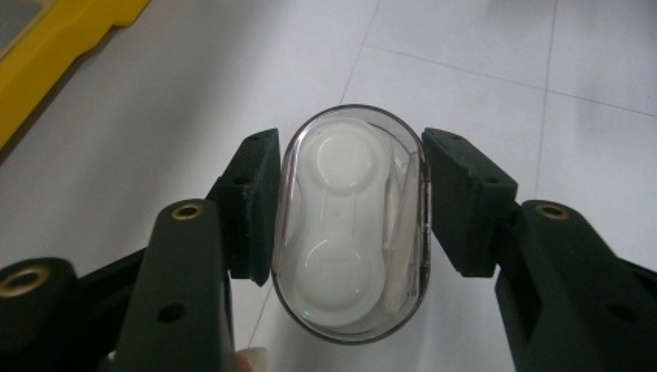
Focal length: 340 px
Q: Where along the depth axis is the surface at (253, 275), counting from the camera? [cm] Just the number.
A: 8.7
Q: How far into the scene is the surface at (420, 284), counting from the camera? [cm] Just the number.
A: 8.8
Q: what is distance of the surface at (344, 115) to the camera
[cm] Just the number.
A: 8.9
Q: Camera-wise, the surface at (267, 25) or the surface at (338, 169), which is closer?
A: surface at (338, 169)
Q: Tell me the distance between the camera and the surface at (445, 65). [cm] Just the number.
A: 16.8
